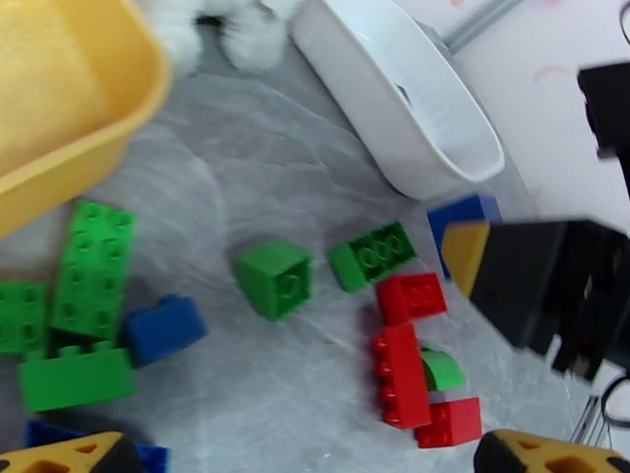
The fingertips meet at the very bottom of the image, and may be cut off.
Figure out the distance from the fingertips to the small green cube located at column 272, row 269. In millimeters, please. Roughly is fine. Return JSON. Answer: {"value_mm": 123}
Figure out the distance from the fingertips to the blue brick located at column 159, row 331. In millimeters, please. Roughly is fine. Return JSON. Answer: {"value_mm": 94}
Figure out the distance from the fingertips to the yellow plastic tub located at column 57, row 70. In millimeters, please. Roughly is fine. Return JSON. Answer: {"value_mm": 258}
